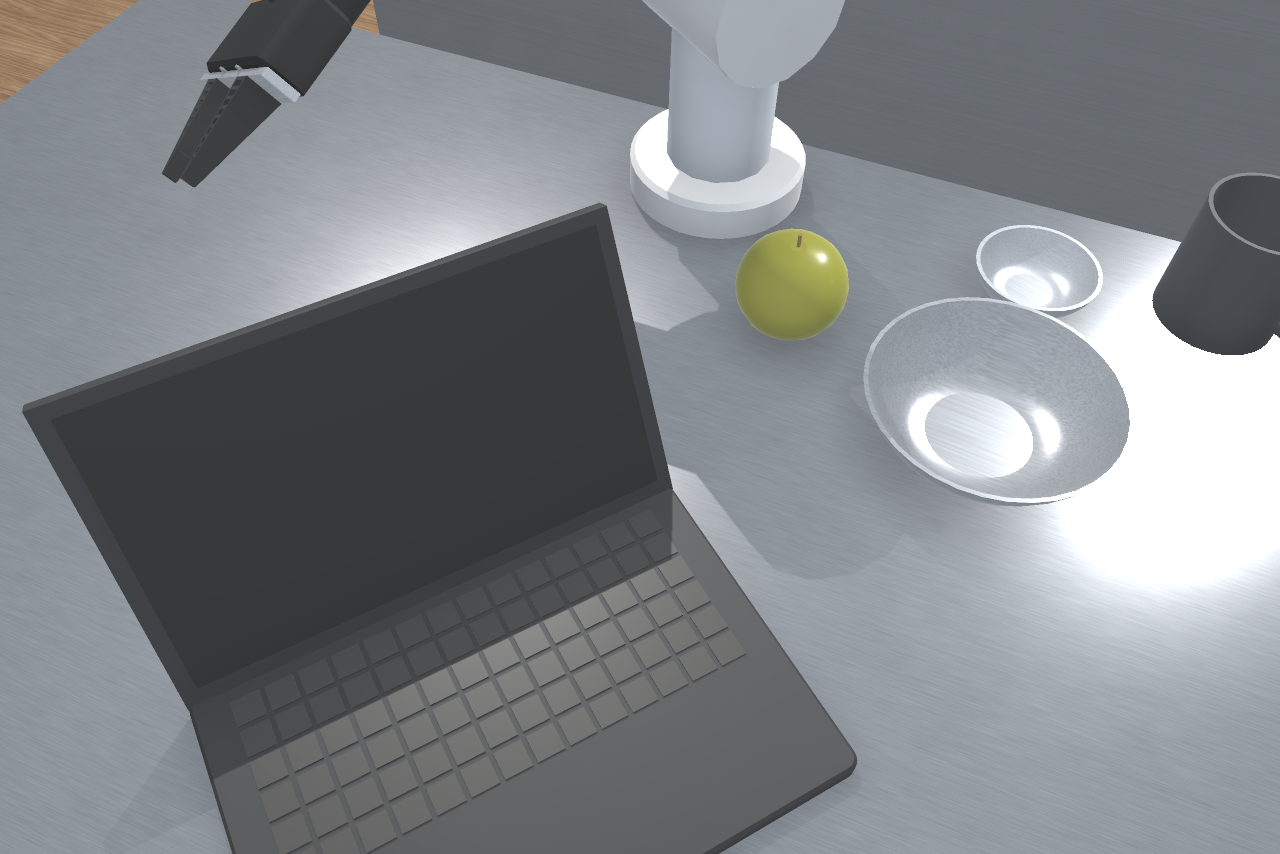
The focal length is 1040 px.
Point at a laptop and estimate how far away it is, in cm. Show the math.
Location: (442, 572)
Endpoints: (190, 711), (673, 491)
Size in pixels = √((673 − 190)² + (711 − 491)²) = 531 px
Real size ≈ 30.3 cm
Depth = focal length × real size ÷ size in pixels = 1040 × 30.3 ÷ 531 = 59.3 cm
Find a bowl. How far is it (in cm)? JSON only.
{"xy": [998, 401], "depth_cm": 71.7}
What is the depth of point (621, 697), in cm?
57.3
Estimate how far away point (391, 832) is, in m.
0.53
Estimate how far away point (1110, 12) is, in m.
1.04
